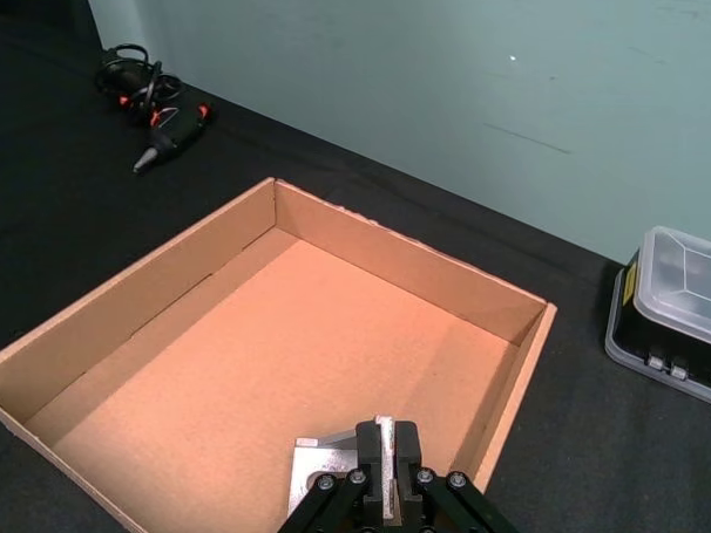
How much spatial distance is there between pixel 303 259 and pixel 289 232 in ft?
0.10

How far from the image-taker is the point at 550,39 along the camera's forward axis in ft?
1.77

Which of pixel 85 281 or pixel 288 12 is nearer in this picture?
pixel 85 281

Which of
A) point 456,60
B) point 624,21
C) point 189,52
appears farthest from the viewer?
point 189,52

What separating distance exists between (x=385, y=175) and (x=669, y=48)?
34.4 centimetres

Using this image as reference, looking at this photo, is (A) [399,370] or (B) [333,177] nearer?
(A) [399,370]

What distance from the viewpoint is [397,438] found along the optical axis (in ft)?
0.48

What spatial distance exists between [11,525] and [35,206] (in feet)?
0.75

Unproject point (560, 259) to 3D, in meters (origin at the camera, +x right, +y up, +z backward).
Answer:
(0.156, 0.005, -0.352)

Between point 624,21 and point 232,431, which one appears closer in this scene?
point 232,431

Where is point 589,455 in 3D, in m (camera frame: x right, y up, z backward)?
(0.120, -0.097, -0.235)

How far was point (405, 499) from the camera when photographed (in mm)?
129

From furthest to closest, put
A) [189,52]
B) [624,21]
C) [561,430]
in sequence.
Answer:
[189,52], [624,21], [561,430]

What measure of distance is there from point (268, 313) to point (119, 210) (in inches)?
6.02

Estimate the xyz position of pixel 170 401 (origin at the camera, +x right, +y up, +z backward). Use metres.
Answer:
(-0.093, -0.068, -0.229)

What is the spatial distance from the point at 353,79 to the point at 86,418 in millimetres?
634

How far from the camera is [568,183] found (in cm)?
61.9

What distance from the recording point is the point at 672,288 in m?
0.26

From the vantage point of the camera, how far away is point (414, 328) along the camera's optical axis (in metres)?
0.28

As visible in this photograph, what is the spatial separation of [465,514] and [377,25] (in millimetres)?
668

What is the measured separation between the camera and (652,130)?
1.746 ft

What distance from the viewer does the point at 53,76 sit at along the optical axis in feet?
1.61

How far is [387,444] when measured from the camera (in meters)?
0.15
